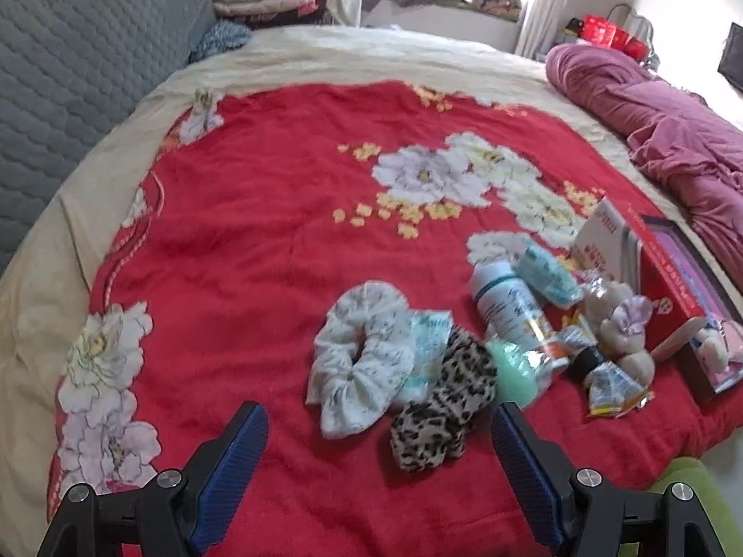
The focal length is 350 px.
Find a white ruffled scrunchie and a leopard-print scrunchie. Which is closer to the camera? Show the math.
White ruffled scrunchie: pixel (361, 356), depth ≈ 23.1 cm
Leopard-print scrunchie: pixel (441, 407), depth ≈ 20.8 cm
Compare the depths: 20.8 < 23.1
Closer to the camera: leopard-print scrunchie
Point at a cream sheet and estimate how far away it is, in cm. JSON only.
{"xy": [333, 52], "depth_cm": 90.4}
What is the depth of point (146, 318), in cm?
24.7
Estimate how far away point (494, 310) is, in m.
0.284
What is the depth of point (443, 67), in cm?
93.0
